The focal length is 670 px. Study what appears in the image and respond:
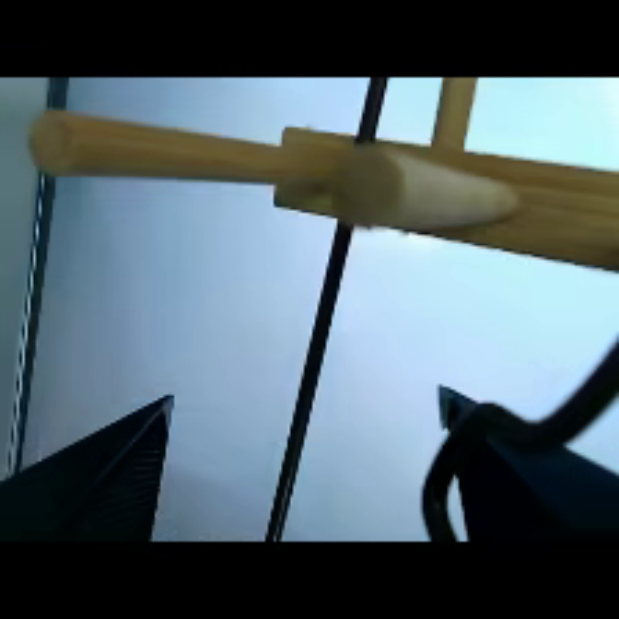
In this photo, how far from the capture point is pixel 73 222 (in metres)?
0.282

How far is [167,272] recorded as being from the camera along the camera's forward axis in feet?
0.883

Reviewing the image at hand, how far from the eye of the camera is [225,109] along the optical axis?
0.256m
